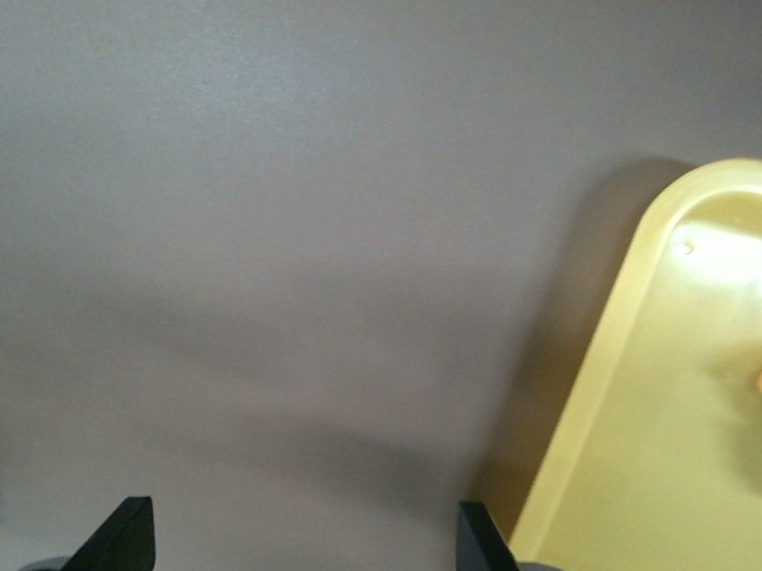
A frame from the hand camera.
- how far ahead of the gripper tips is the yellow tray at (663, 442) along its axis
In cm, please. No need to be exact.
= 10
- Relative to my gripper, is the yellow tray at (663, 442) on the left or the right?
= right
